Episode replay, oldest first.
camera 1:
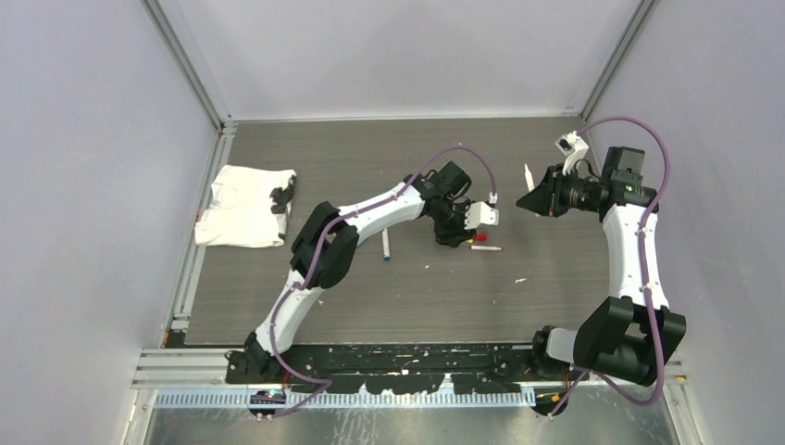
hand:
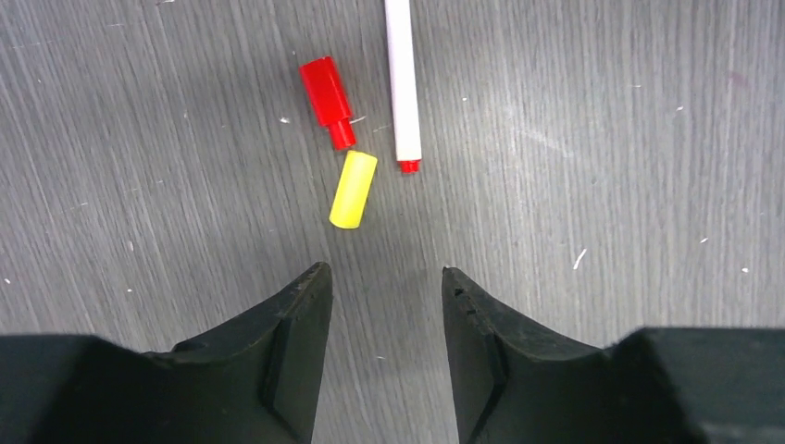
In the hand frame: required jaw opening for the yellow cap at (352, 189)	1.3 centimeters
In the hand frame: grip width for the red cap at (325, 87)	1.3 centimeters
